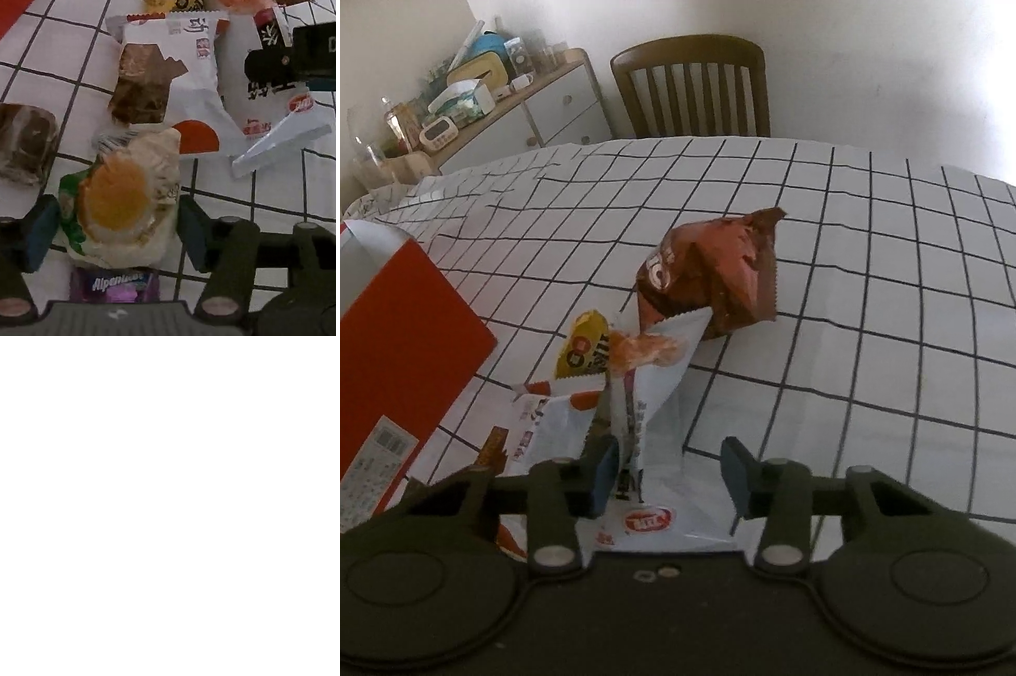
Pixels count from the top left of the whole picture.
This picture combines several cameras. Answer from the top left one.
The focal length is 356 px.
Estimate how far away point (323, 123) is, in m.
0.19
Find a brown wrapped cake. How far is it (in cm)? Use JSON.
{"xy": [19, 145], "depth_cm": 15.1}
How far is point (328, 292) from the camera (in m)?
0.06
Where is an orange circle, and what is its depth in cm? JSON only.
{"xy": [125, 200], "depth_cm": 12.9}
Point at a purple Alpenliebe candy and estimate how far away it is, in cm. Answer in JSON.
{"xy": [115, 285], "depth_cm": 14.3}
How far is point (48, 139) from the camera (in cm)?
15.9
